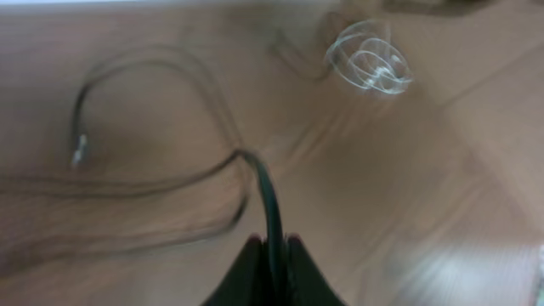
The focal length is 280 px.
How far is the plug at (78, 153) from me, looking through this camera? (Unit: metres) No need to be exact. 0.29 m
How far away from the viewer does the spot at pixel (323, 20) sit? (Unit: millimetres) 636 mm
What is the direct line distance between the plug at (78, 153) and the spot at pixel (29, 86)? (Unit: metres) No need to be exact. 0.09 m
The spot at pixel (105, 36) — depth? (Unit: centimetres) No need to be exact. 37 cm
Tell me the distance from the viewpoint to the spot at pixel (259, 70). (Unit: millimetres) 468 mm
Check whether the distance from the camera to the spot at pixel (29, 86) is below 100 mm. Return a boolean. False
